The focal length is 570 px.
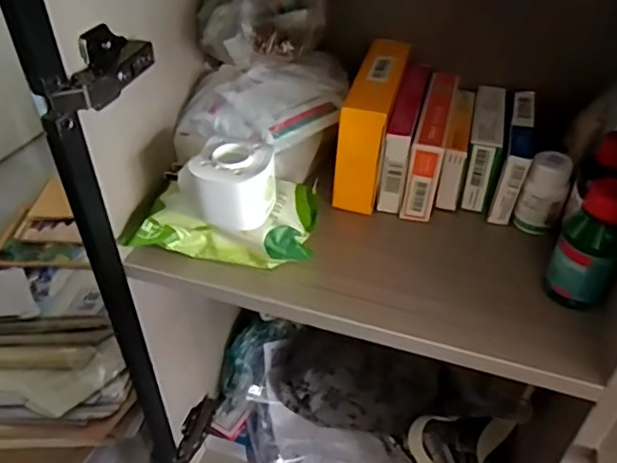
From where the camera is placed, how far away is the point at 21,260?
1108 millimetres

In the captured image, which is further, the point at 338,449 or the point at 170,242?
the point at 338,449

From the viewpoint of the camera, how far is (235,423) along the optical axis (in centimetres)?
71.8

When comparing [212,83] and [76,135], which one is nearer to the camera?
[76,135]

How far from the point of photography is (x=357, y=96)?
45.5cm

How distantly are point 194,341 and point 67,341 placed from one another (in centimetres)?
29.3

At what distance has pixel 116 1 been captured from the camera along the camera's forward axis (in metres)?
0.38

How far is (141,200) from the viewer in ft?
1.52

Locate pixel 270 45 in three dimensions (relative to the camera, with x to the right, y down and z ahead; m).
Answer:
(-0.029, -0.145, 0.442)

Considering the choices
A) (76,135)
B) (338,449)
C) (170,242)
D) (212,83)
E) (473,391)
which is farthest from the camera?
(338,449)

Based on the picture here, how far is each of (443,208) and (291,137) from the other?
152 mm

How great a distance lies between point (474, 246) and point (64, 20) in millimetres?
351

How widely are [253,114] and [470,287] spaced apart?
0.23 metres

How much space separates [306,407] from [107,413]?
0.836 ft

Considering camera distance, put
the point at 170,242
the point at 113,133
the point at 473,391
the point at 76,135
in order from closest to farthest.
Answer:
the point at 76,135 < the point at 113,133 < the point at 170,242 < the point at 473,391

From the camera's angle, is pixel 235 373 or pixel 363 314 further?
pixel 235 373

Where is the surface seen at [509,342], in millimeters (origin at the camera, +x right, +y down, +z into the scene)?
(153, 84, 428)

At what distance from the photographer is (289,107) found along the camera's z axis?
476 millimetres

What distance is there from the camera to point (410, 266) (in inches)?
19.19

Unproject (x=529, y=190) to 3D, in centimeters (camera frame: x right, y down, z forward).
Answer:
(18.2, -3.4, 46.4)

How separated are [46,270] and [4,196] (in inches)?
15.42

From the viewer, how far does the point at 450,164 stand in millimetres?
480

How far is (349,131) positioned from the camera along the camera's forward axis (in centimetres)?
45.4
